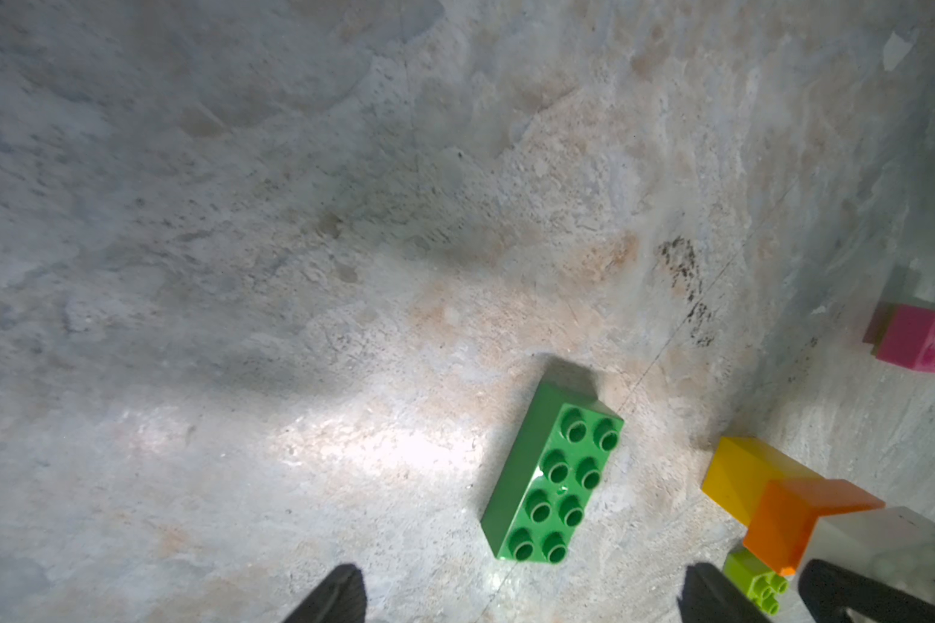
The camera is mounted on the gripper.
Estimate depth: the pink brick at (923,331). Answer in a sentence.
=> The pink brick at (923,331) is at a depth of 22.1 cm.
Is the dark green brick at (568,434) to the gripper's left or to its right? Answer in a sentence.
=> Aligning the TCP with the dark green brick at (568,434) requires a shift to the right.
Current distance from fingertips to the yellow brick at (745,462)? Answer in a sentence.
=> The yellow brick at (745,462) is located 15.6 cm from the end effector's fingertips.
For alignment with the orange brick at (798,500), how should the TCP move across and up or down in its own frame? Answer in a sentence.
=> Aligning the claw with the orange brick at (798,500) in gripper coordinates takes 11.5 cm to the right and 4.1 cm down.
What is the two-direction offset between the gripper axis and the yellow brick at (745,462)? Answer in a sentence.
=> The in-plane displacement from the gripper axis to the yellow brick at (745,462) amounts to 11.2 cm to the right and 5.2 cm down.
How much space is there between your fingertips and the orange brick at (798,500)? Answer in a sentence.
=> The separation between the fingertips and the orange brick at (798,500) measures 13.7 cm.
